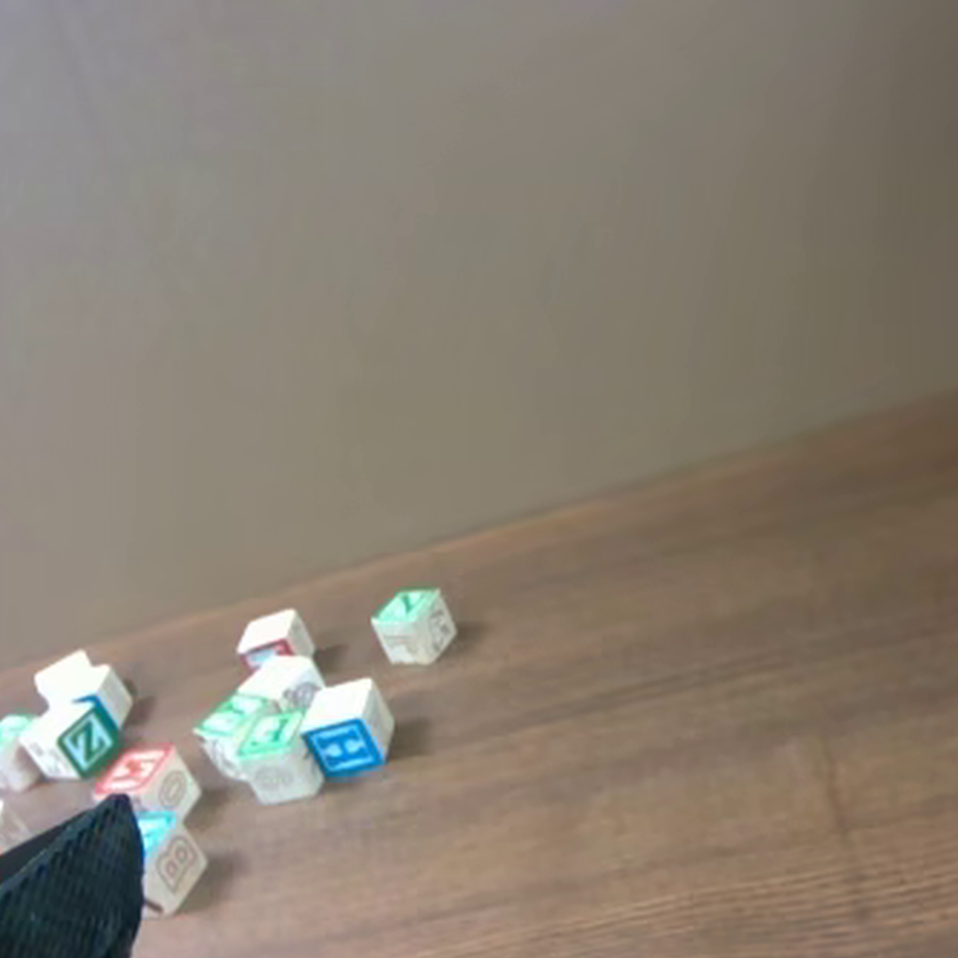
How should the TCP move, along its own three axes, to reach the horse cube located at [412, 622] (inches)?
3.8in to the left, 7.4in down and 14.0in forward.
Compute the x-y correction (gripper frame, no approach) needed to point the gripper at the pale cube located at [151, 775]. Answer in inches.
8.2in to the left and 8.6in down.
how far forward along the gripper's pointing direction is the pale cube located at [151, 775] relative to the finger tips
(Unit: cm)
About 27.0cm.
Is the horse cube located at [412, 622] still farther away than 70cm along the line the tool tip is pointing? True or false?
False.
